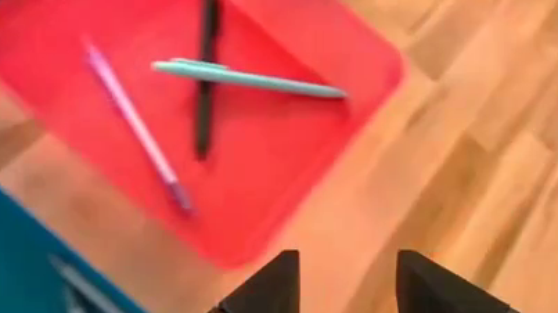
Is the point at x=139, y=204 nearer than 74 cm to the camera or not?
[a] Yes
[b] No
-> [a] Yes
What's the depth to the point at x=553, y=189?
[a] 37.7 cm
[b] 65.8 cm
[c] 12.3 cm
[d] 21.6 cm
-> [a] 37.7 cm
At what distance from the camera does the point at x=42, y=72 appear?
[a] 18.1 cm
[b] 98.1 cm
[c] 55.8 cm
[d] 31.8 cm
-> [d] 31.8 cm
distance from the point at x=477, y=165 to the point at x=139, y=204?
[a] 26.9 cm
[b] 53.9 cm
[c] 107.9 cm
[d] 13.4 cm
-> [a] 26.9 cm
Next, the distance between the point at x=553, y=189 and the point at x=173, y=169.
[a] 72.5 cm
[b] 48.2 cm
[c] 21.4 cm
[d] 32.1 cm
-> [d] 32.1 cm
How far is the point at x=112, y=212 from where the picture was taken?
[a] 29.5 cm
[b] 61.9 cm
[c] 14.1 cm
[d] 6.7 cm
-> [a] 29.5 cm
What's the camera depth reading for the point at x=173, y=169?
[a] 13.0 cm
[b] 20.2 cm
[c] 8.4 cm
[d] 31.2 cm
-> [d] 31.2 cm
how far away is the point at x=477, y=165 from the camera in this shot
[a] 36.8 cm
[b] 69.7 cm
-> [a] 36.8 cm
